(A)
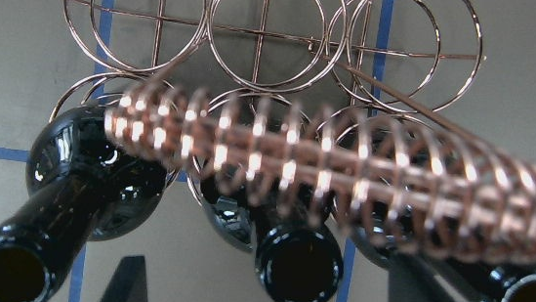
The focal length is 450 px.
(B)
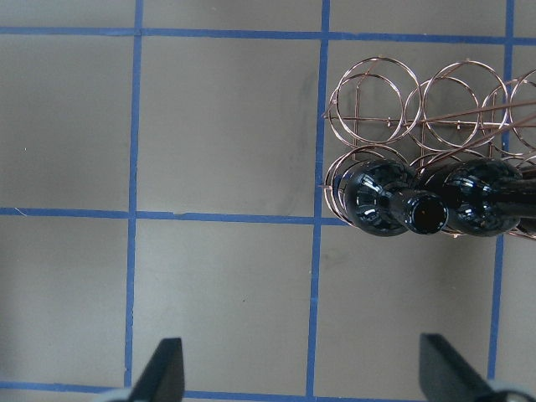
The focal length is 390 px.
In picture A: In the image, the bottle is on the left.
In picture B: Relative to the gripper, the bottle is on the right.
